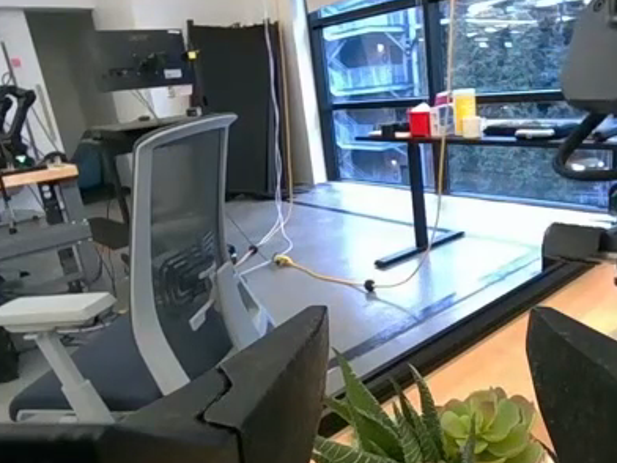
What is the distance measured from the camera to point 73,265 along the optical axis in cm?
235.7

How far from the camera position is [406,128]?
252.0 centimetres

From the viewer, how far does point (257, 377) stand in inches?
2.93

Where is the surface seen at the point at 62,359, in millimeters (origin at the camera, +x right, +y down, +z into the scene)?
(-394, 209, 885)

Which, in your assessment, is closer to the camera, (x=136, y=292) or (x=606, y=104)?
(x=606, y=104)

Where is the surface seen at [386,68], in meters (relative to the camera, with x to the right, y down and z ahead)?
(0.605, -1.252, 3.892)

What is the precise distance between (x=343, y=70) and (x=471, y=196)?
147.1 cm

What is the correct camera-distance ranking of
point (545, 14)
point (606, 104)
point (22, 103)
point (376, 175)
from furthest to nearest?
point (376, 175) > point (545, 14) > point (22, 103) > point (606, 104)

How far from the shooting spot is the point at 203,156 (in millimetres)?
1184

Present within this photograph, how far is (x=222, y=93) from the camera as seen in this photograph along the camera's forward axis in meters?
3.75

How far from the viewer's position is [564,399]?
82mm

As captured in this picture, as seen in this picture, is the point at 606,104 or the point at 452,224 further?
the point at 452,224

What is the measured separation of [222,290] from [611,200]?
266.6 centimetres

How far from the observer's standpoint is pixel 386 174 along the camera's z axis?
416.7 cm

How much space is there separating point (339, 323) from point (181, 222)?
1.30m

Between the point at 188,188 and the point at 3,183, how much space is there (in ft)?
3.36

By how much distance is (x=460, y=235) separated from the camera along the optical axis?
10.575 feet

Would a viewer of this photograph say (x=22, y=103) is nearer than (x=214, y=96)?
Yes

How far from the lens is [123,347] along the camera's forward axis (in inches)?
45.97

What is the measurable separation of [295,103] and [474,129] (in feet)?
7.96

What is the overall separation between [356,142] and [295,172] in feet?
2.02

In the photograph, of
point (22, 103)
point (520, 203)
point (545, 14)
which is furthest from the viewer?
point (520, 203)

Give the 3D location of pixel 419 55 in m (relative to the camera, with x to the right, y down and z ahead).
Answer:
(0.816, -1.286, 3.675)
